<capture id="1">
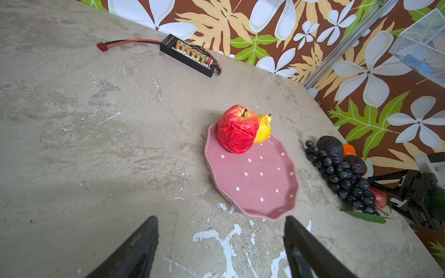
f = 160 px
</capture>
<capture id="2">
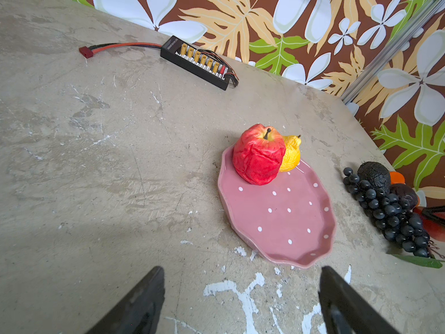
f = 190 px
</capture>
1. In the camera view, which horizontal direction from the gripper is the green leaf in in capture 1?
right
